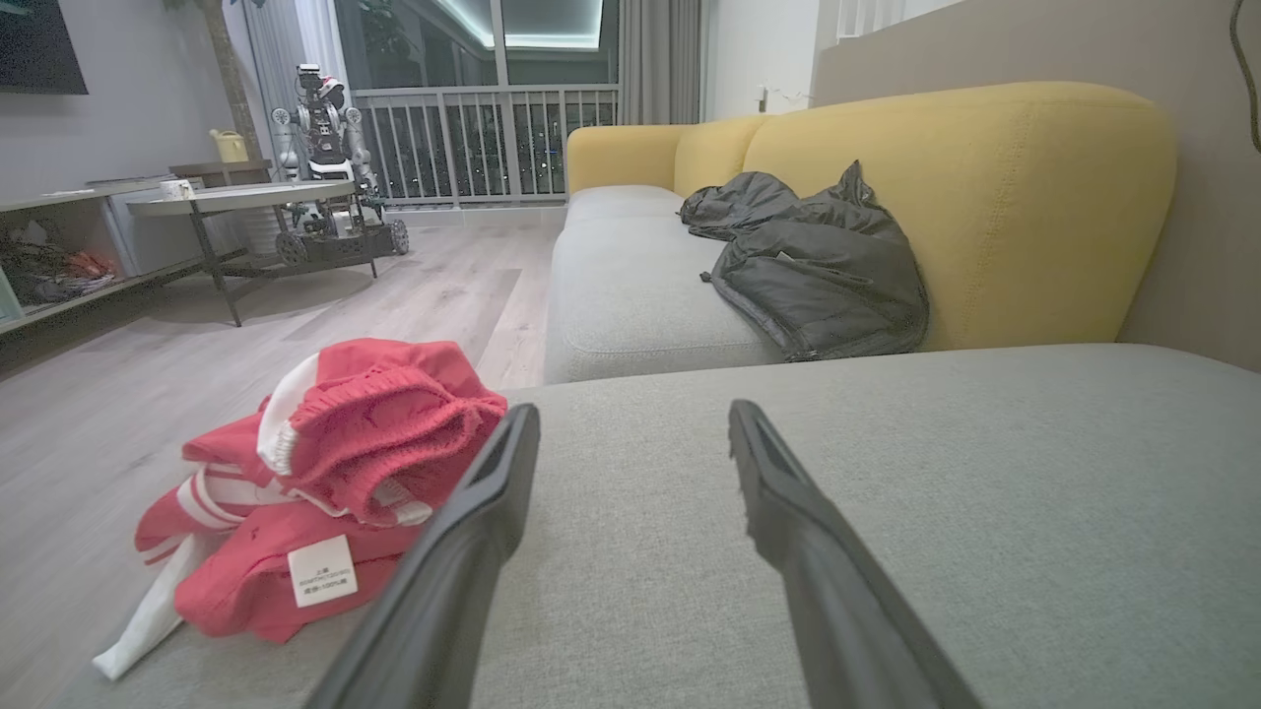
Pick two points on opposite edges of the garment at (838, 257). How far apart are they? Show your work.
Actual size ~ 29.9 cm
Edges: (722, 297), (904, 236)
Apparent size = sqrt((904 - 722)**2 + (297 - 236)**2) = 192 px
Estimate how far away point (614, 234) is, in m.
1.242
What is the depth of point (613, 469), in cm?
35.2
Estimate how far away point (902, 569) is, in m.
0.261
